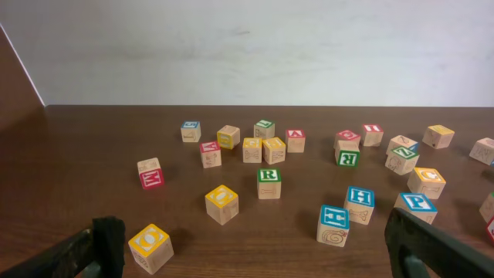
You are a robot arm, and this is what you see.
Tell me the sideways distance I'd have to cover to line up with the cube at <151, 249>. 93 millimeters to the left
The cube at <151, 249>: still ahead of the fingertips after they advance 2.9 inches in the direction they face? Yes
